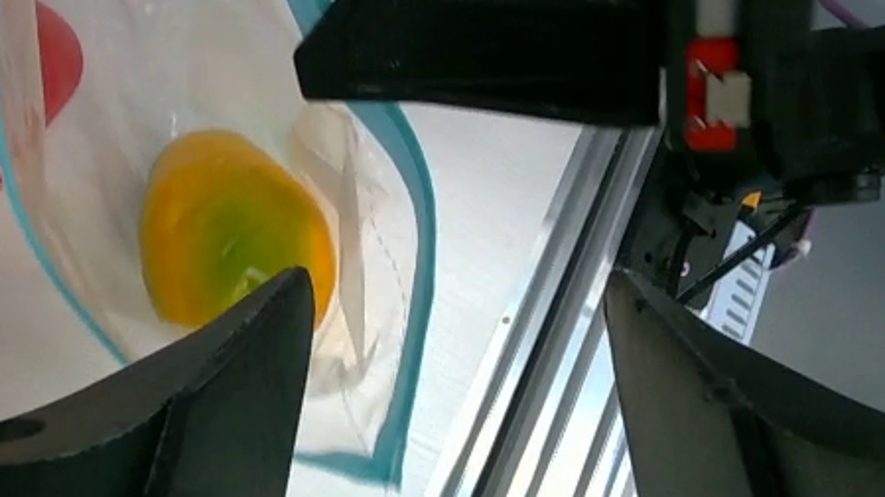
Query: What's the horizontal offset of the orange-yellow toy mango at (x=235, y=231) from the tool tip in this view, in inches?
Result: Left by 2.9 inches.
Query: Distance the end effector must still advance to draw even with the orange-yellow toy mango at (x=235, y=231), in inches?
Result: Around 2.6 inches.
